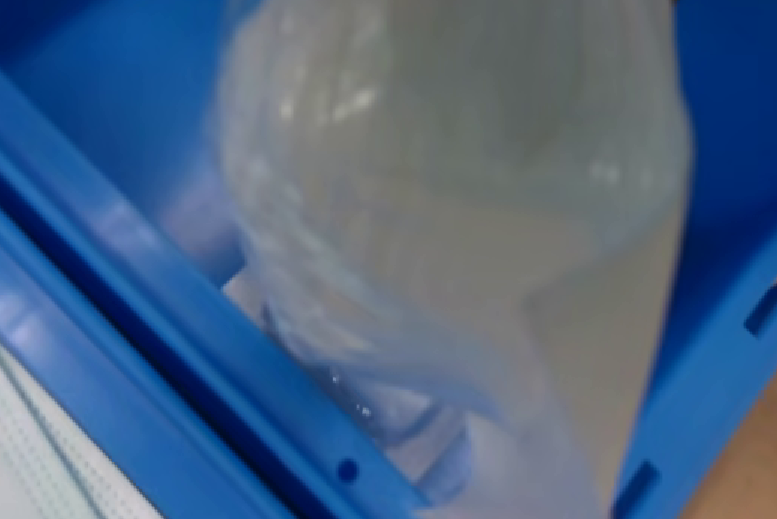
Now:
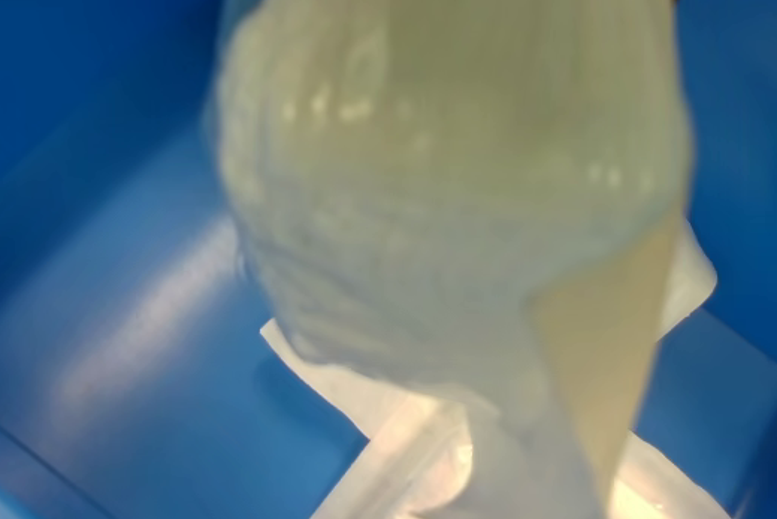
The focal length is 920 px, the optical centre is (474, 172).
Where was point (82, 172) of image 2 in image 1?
out of view
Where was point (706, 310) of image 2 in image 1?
hidden
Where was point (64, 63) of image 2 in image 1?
out of view
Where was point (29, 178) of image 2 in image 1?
out of view
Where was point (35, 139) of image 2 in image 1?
out of view
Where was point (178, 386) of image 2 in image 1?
[151, 149]
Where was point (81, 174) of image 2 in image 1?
out of view
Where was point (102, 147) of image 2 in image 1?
out of view
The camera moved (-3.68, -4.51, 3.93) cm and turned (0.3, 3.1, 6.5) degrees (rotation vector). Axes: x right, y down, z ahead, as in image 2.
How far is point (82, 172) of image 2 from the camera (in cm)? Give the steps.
Same point in image 1: out of view, so can't triangulate
Depth ≈ 23.4 cm
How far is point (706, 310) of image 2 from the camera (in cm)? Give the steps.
Same point in image 1: hidden, so can't triangulate
Depth ≈ 25.8 cm
